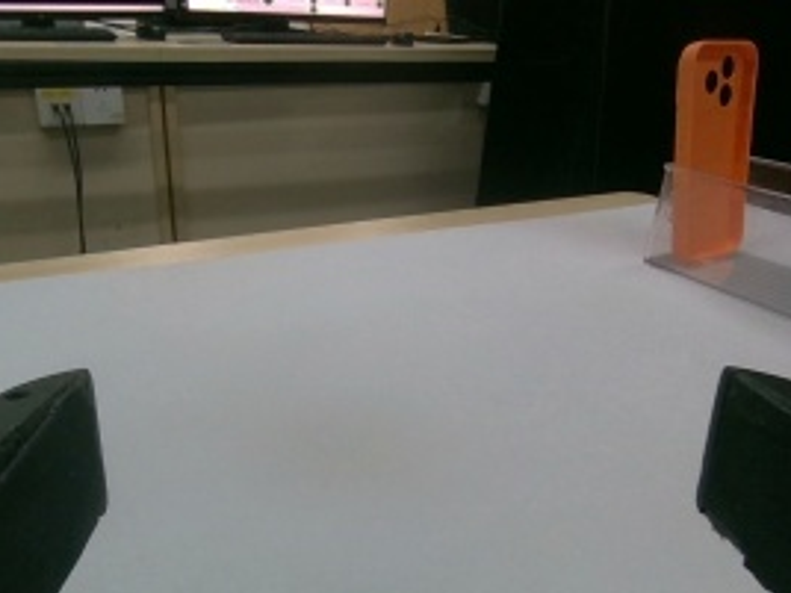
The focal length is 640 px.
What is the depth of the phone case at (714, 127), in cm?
43.9
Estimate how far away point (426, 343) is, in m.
0.35
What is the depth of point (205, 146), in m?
1.49
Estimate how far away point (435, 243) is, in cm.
49.6
